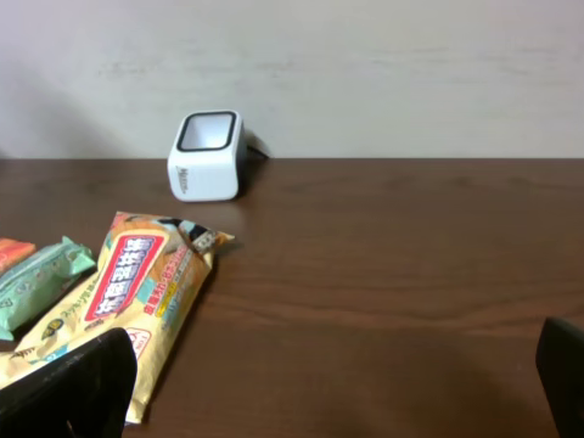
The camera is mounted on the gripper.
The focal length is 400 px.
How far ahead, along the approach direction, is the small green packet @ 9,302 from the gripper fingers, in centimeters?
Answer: Around 18.8 centimeters to go.
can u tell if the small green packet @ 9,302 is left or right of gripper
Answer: That's left.
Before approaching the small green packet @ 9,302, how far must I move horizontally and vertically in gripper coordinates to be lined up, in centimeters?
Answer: It's 26.2 centimeters left and 12.5 centimeters down.
